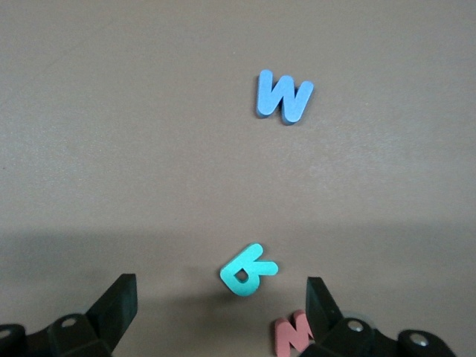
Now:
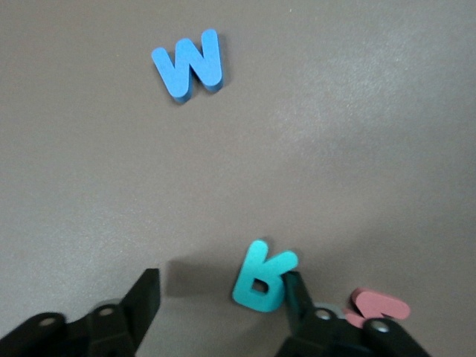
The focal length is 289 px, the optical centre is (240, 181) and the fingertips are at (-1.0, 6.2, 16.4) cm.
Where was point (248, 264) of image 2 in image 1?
[244, 257]
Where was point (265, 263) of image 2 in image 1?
[254, 261]
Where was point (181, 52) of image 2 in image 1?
[282, 84]
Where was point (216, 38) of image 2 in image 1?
[311, 91]
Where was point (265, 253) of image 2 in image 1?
[258, 255]
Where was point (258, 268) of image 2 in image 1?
[248, 262]
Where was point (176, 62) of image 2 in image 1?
[275, 88]
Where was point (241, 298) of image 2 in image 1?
[225, 277]
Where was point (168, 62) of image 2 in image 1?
[269, 85]
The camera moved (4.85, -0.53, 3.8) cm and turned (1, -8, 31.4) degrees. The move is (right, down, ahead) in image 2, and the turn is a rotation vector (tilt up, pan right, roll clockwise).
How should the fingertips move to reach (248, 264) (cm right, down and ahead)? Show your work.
Match in image 1: (244, 257)
Lens distortion: small
Without the rotation = (244, 257) rotated by (-1, 8, -31.4) degrees = (324, 239)
Shift in x = 324 − 248 = 76 px
Pixels from centre = 324 − 240 = 84 px
Depth = (focal length × move right − pixels from centre × move ahead) / shift = (289 × 4.85 − 84 × 3.8) / 76 = (1401.65 − 319.2) / 76 = 1082.45 / 76 = 14.2 cm
Right of the camera = (x − centre x) × depth / focal length = (248 − 240) × 14.2 / 289 = 0.4 cm
Down from the camera = (y − centre y) × depth / focal length = (264 − 181) × 14.2 / 289 = 4.1 cm
From the fingertips = (right, down, depth) − fingertips = (0.4, 4.1, 14.2) − (-1.0, 6.2, 16.4) = (1.4, -2.1, -2.2) cm
Is that point where the fingertips would close? no
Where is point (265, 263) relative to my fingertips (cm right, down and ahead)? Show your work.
Match in image 1: (254, 261)
Lens distortion: small
Without the rotation = (254, 261) rotated by (-1, 8, -31.4) degrees = (336, 238)
Shift in x = 336 − 265 = 71 px
Pixels from centre = 336 − 240 = 96 px
Depth = (focal length × move right − pixels from centre × move ahead) / shift = (289 × 4.85 − 96 × 3.8) / 71 = (1401.65 − 364.8) / 71 = 1036.85 / 71 = 14.6 cm
Right of the camera = (x − centre x) × depth / focal length = (265 − 240) × 14.6 / 289 = 1.3 cm
Down from the camera = (y − centre y) × depth / focal length = (263 − 181) × 14.6 / 289 = 4.1 cm
From the fingertips = (right, down, depth) − fingertips = (1.3, 4.1, 14.6) − (-1.0, 6.2, 16.4) = (2.3, -2.1, -1.8) cm
Is that point where the fingertips would close? no
